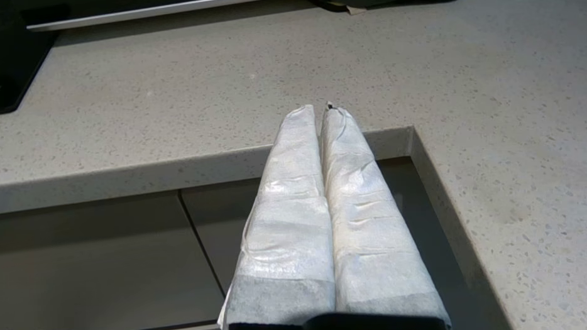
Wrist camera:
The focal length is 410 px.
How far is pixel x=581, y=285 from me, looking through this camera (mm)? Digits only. 256
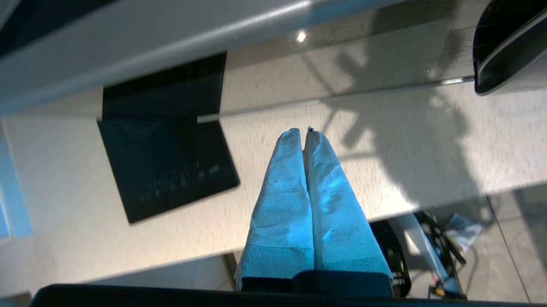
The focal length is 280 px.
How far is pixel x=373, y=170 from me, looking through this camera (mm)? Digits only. 355
